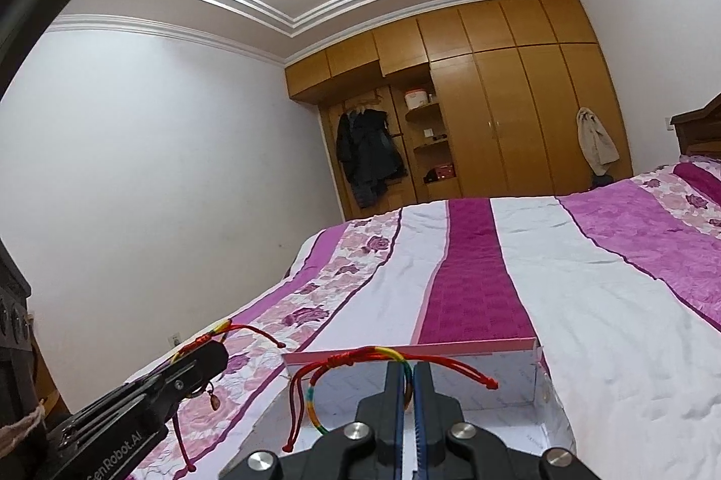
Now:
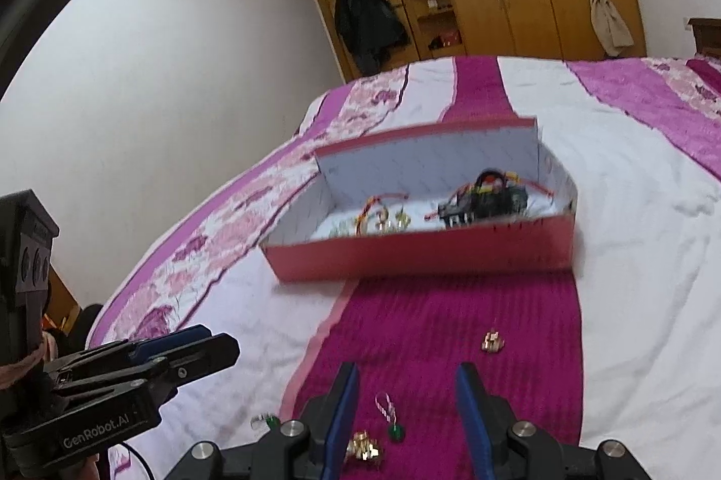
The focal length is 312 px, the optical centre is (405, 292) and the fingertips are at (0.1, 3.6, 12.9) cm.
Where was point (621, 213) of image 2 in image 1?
[626, 446]
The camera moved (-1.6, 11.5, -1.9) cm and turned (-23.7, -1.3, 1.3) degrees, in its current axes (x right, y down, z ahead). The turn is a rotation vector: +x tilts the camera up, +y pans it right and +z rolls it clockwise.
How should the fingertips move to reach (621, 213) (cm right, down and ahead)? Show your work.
Same point in image 1: (626, 446)
Lens distortion: too large to triangulate
Depth by eye ≈ 24.0 cm
Right of the camera ≈ 21.0 cm
Down from the camera ≈ -7.6 cm
From the fingertips = (right, down, depth) - fingertips = (21.0, -7.6, 24.0) - (0.1, 3.6, 12.9) = (20.9, -11.2, 11.1) cm
If I closed now, would that point be between the fingertips? no
